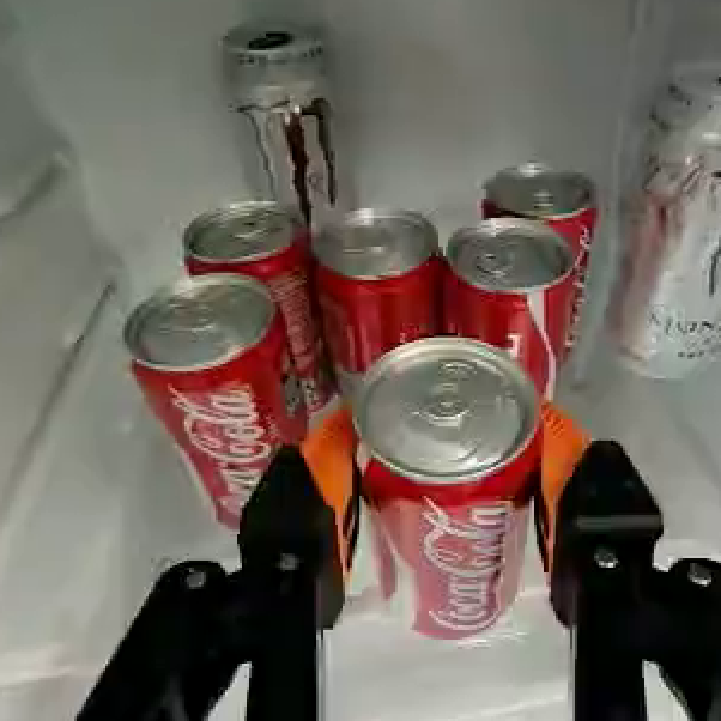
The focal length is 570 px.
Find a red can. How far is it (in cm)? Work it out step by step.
Pixel: (214, 374)
Opposite edges: (165, 425), (290, 363)
Size in the image = sqrt((290 - 165)^2 + (425 - 363)^2) = 140 px
Real size: about 4.9 cm
Distance = focal length * real size / size in the image = 570 * 4.9 / 140 = 19.9 cm
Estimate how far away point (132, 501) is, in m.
0.375
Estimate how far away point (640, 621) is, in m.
0.114
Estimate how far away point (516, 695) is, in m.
0.355
